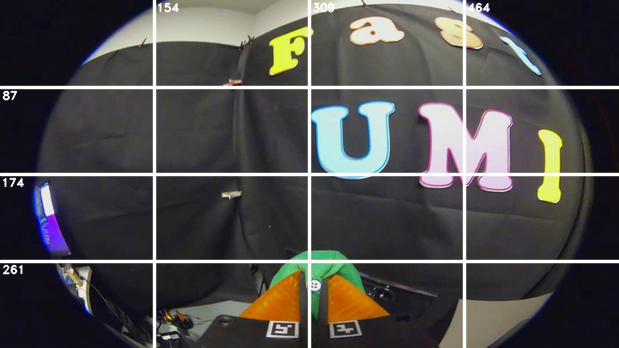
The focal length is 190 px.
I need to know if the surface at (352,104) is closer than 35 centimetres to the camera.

no

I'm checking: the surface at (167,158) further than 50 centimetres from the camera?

yes

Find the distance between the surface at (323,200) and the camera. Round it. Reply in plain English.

79 centimetres.

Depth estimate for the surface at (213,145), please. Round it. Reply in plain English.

Maybe 95 centimetres.

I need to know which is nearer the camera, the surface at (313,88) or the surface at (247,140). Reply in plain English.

Looks like the surface at (313,88).

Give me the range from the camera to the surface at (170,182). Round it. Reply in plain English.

It's 77 centimetres away.

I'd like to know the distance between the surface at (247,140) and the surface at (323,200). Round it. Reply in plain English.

Around 57 centimetres.

